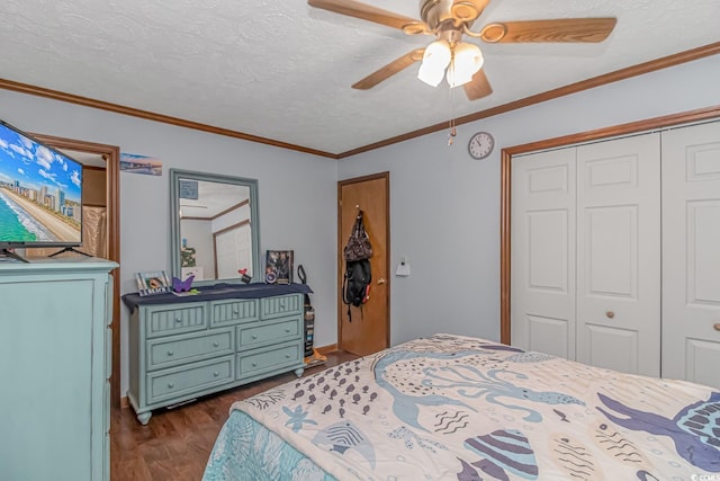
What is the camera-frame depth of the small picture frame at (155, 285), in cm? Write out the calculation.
Edge pixels: (136, 283), (170, 283)
Physical span parallel to the image plane ≈ 27.1 cm
Span in the image = 170 - 136 = 34 px
Focal length ≈ 350 px
Depth = focal length * physical span / span in the image = 350 * 27.1 / 34 = 279.0 cm
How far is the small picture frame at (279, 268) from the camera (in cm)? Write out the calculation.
Edge pixels: (279, 250), (279, 283)
Physical span parallel to the image plane ≈ 34.5 cm
Span in the image = 283 - 250 = 33 px
Depth = focal length * physical span / span in the image = 350 * 34.5 / 33 = 365.9 cm
